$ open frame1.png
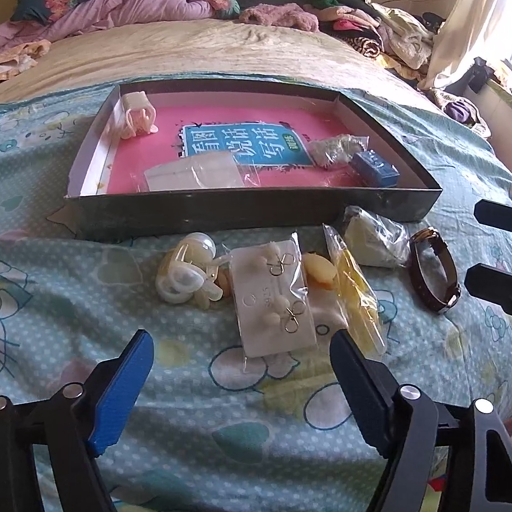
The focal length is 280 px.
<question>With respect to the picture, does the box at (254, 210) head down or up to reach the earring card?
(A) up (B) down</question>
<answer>B</answer>
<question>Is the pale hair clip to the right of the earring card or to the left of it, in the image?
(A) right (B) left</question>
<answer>B</answer>
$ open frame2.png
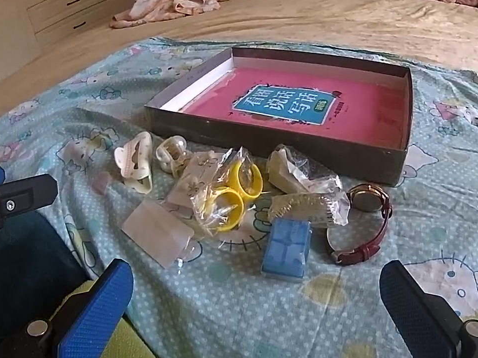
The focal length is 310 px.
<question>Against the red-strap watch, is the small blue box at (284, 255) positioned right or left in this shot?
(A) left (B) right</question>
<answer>A</answer>
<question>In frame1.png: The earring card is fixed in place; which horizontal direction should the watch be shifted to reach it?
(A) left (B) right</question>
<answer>A</answer>
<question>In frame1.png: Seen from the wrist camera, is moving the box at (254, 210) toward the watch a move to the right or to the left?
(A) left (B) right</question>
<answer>B</answer>
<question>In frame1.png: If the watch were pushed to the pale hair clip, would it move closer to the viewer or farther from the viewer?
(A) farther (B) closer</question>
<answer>B</answer>
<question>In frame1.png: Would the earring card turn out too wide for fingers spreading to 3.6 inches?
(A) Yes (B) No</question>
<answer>B</answer>
